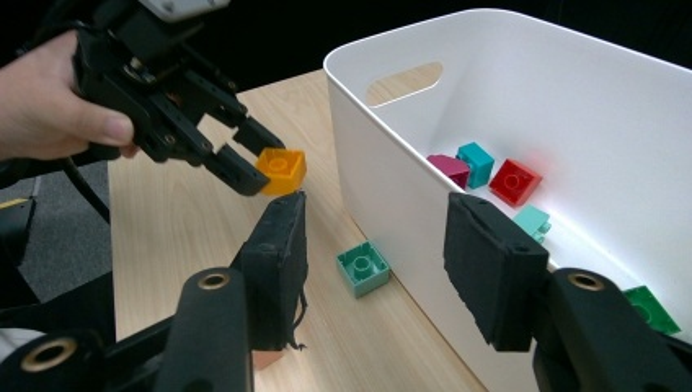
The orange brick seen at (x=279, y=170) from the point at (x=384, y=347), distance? 14.6 cm.
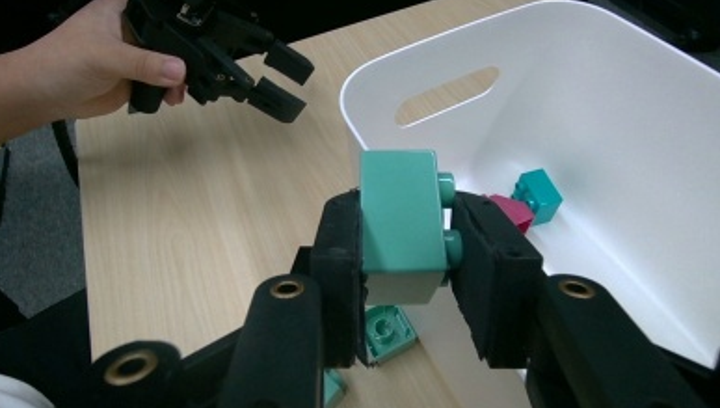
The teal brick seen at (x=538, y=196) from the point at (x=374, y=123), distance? 13.7 cm.
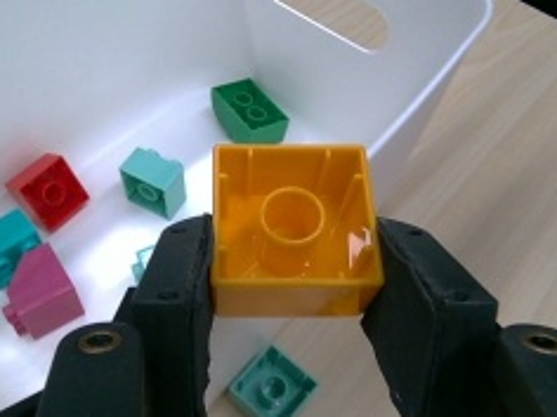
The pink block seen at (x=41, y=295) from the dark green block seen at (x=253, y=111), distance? 17.5 cm.
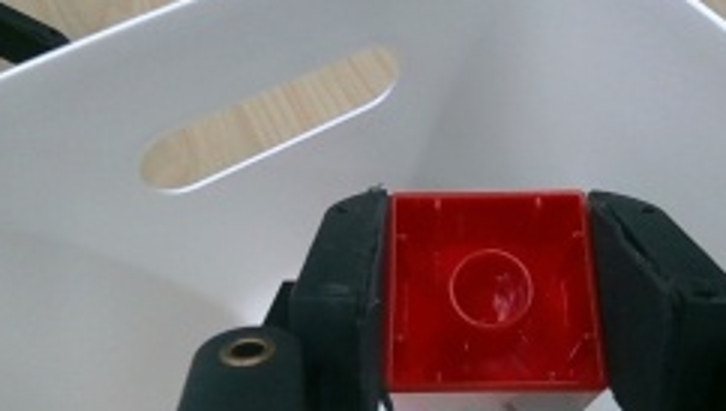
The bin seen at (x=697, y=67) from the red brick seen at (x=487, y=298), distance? 9.7 cm.
